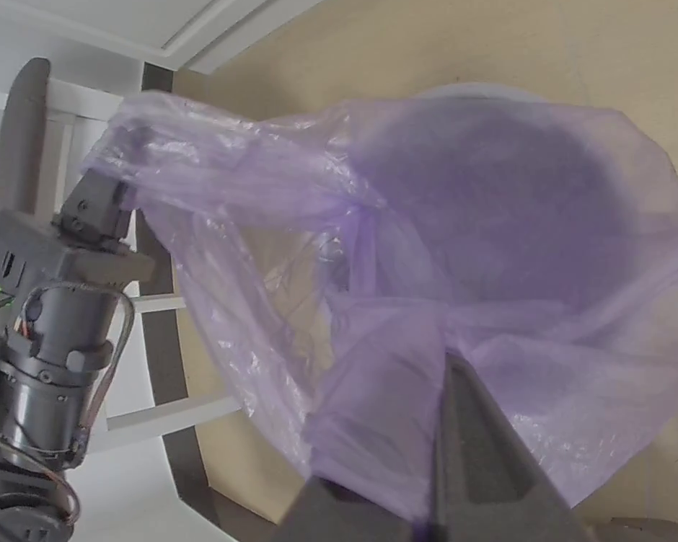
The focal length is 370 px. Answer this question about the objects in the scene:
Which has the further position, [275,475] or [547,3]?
[275,475]

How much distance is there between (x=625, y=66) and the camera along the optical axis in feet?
0.970

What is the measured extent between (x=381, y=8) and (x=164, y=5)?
39.8 cm

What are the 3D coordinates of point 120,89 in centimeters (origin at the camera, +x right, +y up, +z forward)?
(-61.1, 44.0, 87.8)

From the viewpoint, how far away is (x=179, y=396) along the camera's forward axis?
99.2 centimetres

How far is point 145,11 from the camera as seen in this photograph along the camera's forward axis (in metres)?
0.556

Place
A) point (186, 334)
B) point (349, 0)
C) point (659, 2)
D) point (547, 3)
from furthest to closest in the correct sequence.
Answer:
point (186, 334)
point (349, 0)
point (547, 3)
point (659, 2)

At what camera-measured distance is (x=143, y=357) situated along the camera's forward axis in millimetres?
934

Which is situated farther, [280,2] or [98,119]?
[280,2]

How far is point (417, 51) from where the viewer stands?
0.472 meters

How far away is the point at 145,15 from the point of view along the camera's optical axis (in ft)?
1.860

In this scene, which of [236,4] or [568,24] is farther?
[236,4]

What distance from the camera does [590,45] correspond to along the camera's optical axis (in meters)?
0.316

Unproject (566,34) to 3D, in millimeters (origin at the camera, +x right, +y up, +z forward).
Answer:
(270, 276, 332)

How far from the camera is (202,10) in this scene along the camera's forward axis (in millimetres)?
576

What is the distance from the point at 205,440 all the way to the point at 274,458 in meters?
0.295

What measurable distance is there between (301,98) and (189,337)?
0.667m

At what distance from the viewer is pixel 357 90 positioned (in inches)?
21.61

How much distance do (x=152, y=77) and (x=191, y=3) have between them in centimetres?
48.9

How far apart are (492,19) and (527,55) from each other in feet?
0.254

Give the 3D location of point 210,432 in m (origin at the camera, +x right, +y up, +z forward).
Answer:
(-0.334, -0.419, 0.969)

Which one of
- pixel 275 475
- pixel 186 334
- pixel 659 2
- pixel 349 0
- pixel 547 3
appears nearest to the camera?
pixel 659 2

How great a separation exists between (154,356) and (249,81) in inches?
27.92
